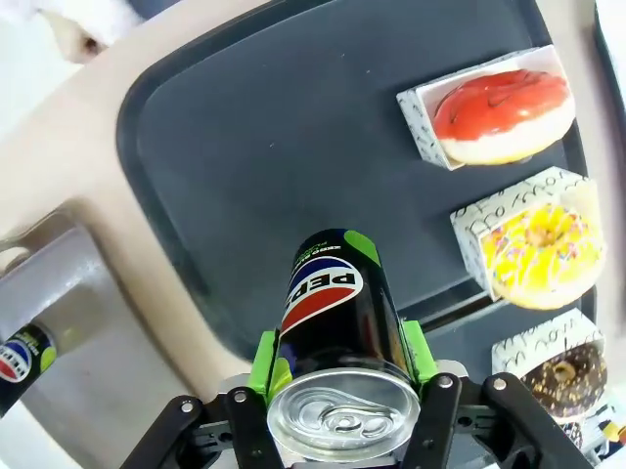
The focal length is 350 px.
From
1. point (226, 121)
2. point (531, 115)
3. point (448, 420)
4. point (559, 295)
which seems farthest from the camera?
point (226, 121)

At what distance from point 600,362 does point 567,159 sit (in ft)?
0.601

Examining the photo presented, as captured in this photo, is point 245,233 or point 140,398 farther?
point 140,398

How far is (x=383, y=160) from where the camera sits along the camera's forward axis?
0.242 meters

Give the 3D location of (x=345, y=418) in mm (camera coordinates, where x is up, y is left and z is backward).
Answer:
(-52, -8, -102)

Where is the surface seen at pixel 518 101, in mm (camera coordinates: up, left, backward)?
(74, -98, -144)

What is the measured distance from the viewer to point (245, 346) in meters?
0.293

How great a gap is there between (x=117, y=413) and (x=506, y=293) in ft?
1.345

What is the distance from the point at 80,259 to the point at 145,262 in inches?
2.70

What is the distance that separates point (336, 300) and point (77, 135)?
0.830ft

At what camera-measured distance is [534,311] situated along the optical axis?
0.291 meters

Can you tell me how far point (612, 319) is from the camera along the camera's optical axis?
0.305 meters

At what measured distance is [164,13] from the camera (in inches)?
7.76

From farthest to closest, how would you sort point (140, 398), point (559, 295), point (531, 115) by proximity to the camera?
point (140, 398)
point (559, 295)
point (531, 115)

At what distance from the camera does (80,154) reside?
9.21 inches

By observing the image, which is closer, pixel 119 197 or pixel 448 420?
pixel 448 420

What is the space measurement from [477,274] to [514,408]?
169mm

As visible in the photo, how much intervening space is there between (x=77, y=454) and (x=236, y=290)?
38.8cm

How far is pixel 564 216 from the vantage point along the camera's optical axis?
203 mm

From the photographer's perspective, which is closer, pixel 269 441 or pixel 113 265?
pixel 269 441

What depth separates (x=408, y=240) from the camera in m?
0.264

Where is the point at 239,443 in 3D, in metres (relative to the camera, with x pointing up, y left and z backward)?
(-0.049, 0.021, -0.079)

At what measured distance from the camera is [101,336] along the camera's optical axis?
0.966 feet
